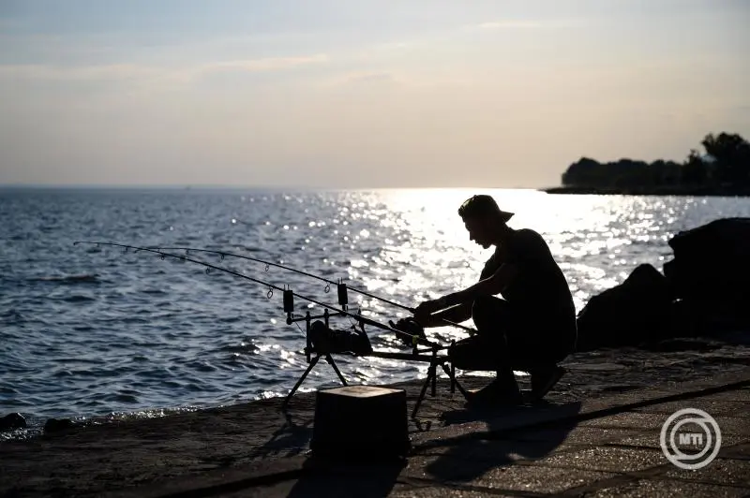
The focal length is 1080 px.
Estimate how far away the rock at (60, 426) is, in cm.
810.9
